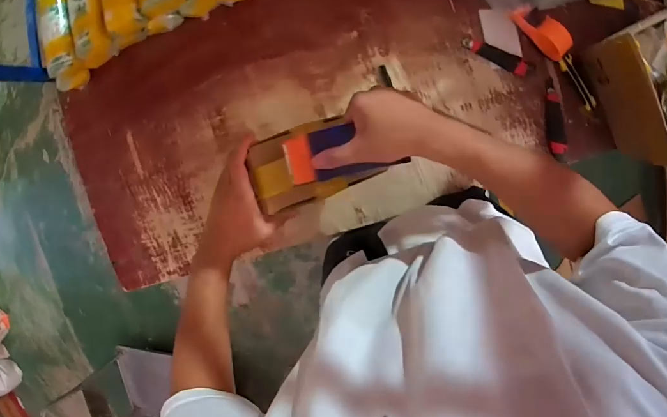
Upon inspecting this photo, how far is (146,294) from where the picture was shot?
174.1cm

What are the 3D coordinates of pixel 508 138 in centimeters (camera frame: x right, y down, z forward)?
(36.4, -14.6, 74.6)

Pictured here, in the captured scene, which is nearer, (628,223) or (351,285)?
(628,223)

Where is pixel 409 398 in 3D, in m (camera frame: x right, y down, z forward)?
(0.056, 0.134, 0.253)

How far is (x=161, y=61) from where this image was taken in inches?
32.94

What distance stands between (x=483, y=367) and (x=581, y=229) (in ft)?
0.744

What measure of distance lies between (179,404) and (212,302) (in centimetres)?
13.8

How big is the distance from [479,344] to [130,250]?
960mm

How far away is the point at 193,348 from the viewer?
451 millimetres

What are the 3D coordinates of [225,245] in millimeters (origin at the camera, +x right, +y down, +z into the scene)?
(-139, 47, 491)

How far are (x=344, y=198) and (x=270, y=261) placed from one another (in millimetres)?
981

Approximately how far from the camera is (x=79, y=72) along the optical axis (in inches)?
31.18

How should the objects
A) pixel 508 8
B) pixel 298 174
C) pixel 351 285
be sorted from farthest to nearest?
pixel 508 8
pixel 298 174
pixel 351 285

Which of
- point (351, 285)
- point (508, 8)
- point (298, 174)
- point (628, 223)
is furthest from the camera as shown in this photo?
point (508, 8)

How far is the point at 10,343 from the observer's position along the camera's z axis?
7.456ft

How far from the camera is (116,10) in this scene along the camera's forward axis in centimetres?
64.2

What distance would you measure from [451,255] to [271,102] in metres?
0.564

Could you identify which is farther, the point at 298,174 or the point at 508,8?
the point at 508,8

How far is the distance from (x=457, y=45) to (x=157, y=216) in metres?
0.809

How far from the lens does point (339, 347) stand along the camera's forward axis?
34.2 cm

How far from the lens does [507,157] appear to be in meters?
0.361

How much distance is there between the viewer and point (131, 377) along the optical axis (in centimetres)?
187.8

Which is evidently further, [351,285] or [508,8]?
[508,8]
